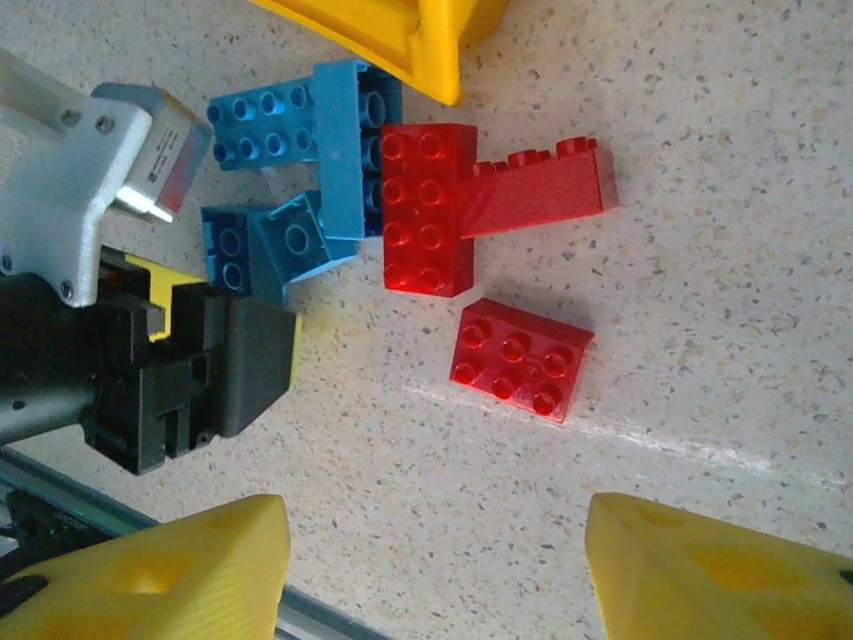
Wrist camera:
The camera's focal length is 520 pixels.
[INFO] the small red lego located at (531, 190) in-plane TCP correction: 0.030m to the right and 0.038m up
